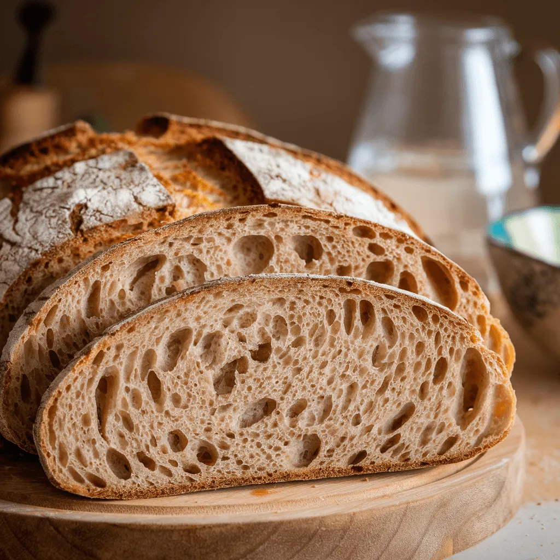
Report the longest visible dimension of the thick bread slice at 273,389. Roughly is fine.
8 in

